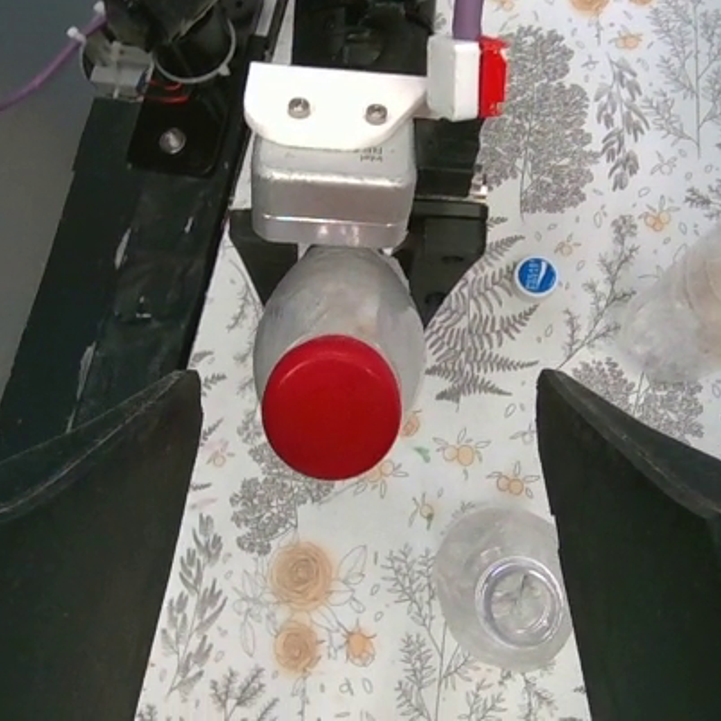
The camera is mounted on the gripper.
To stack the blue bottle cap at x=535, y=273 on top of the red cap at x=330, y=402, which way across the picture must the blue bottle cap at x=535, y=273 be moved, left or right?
left
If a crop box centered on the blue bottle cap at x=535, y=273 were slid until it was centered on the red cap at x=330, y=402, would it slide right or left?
left
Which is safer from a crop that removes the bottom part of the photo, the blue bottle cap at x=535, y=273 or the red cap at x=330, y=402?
the blue bottle cap
